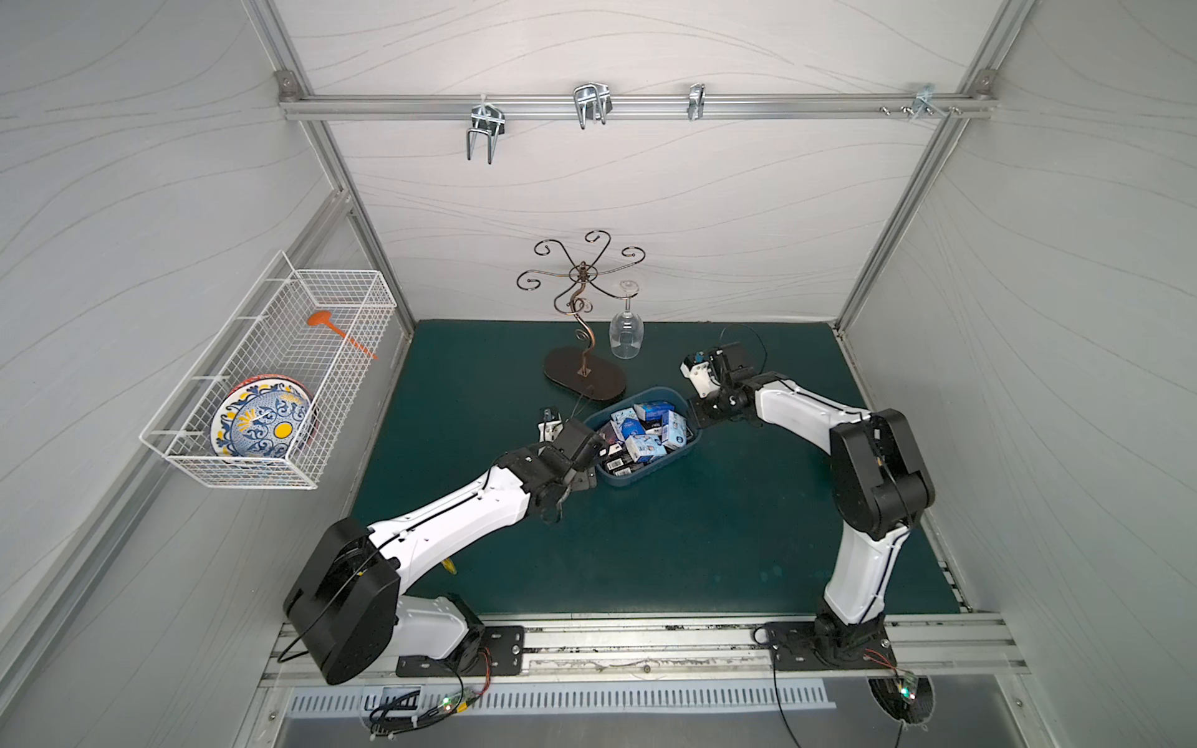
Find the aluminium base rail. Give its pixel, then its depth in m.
(580, 646), 0.761 m
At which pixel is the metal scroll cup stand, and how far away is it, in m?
(586, 371), 1.111 m
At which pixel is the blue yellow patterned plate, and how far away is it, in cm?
(260, 416), 63.2 cm
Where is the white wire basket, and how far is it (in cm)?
(274, 396), 63.1 cm
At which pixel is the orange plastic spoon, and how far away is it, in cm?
(321, 317), 79.4 cm
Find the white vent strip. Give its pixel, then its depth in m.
(491, 698), 0.714 m
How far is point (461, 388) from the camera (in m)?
1.12
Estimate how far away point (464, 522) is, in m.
0.50
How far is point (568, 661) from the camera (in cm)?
74.3
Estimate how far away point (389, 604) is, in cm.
41.6
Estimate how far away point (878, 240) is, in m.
1.07
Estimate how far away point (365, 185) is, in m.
0.96
